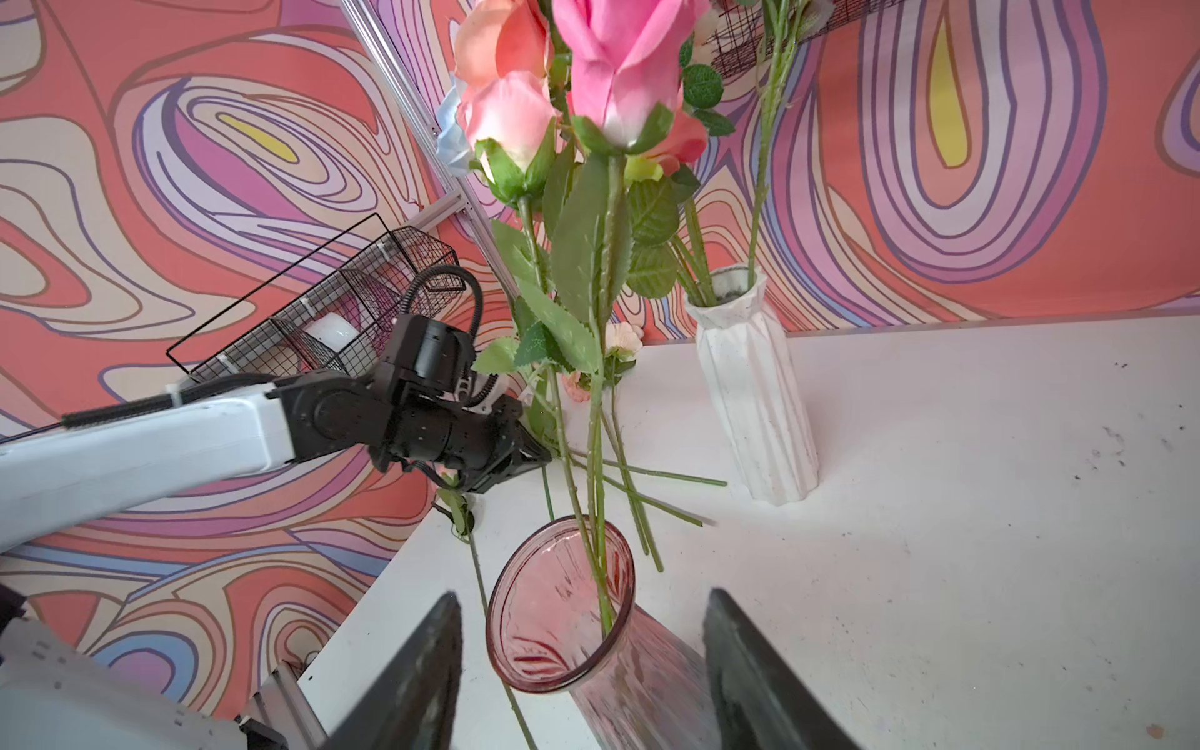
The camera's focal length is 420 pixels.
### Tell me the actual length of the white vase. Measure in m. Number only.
0.241

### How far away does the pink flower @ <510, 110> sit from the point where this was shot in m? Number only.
0.221

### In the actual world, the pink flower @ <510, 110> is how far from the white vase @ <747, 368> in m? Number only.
0.263

